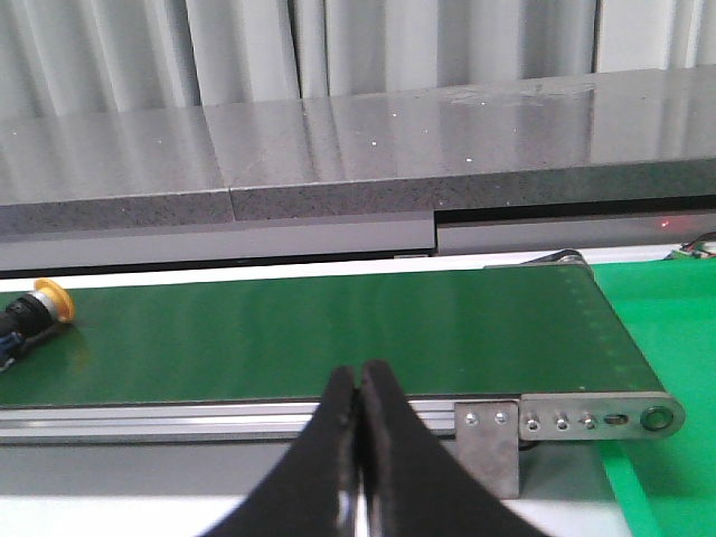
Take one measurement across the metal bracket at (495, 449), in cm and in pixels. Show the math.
Physical size ≈ 3.3 cm
Opposite edges: (458, 449), (518, 449)
Size in pixels = 518 − 458 = 60 px
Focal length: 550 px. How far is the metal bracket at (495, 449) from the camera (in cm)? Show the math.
Depth = focal length × physical size ÷ size in pixels = 550 × 3.3 ÷ 60 = 30.2 cm
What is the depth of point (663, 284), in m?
0.477
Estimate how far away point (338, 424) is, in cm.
8.8
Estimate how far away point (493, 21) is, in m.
1.018
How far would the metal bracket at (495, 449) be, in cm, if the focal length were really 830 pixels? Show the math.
Depth = focal length × physical size ÷ size in pixels = 830 × 3.3 ÷ 60 = 45.6 cm
